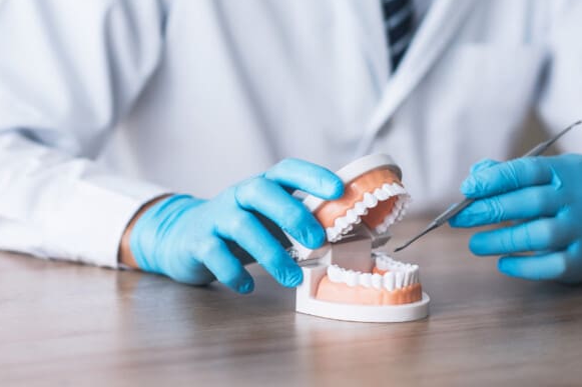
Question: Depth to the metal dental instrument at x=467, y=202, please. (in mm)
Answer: Around 1007mm.

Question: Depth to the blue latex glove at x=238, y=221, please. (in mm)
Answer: Around 940mm.

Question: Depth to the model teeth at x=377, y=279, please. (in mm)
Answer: Around 900mm.

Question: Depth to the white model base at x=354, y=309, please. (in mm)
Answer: Around 895mm.

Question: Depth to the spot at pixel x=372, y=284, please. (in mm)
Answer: Around 901mm.

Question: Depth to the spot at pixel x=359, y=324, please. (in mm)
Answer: Around 888mm.

